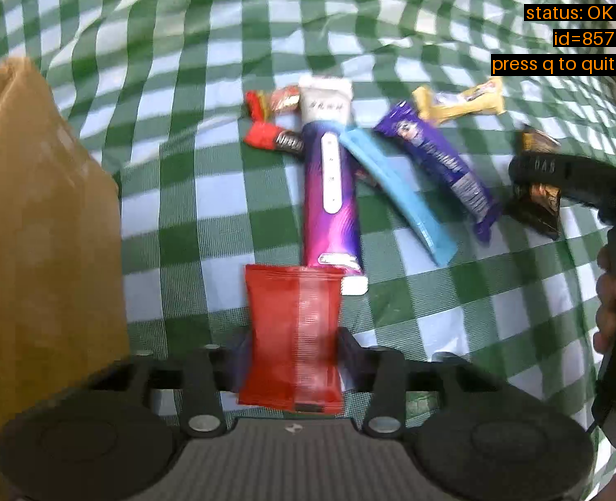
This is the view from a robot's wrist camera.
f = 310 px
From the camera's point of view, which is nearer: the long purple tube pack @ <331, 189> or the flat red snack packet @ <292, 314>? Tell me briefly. Looks like the flat red snack packet.
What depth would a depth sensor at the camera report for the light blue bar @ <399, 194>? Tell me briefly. I'd estimate 182 mm.
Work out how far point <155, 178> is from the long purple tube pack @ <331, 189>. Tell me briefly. Estimated: 118 mm.
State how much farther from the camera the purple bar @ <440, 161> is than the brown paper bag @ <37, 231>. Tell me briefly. That's about 101 mm.
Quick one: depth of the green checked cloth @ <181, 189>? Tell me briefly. 184 mm, roughly.
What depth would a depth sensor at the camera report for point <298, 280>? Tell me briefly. Roughly 149 mm from the viewpoint.
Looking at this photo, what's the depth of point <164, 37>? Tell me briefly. I'd estimate 215 mm.
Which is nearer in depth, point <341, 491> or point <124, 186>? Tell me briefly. It looks like point <341, 491> is nearer.
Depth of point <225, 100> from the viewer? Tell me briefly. About 210 mm.
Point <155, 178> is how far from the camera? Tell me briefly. It's about 186 mm away.
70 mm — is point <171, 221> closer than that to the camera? no
